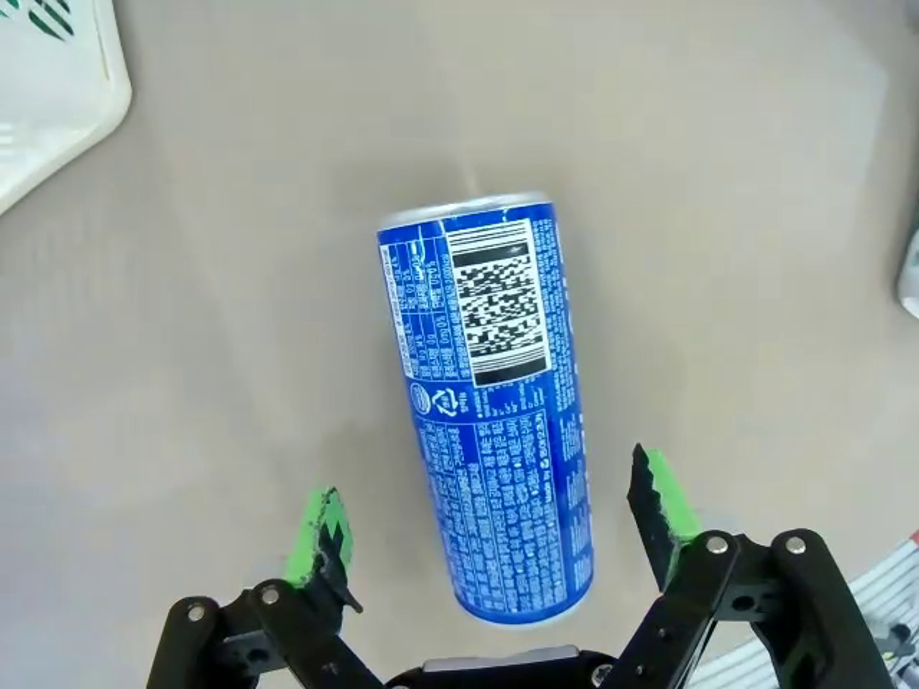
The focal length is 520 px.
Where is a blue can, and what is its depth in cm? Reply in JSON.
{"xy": [496, 416], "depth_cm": 13.5}
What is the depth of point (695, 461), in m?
0.199
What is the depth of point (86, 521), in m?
0.191
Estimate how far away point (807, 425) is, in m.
0.201
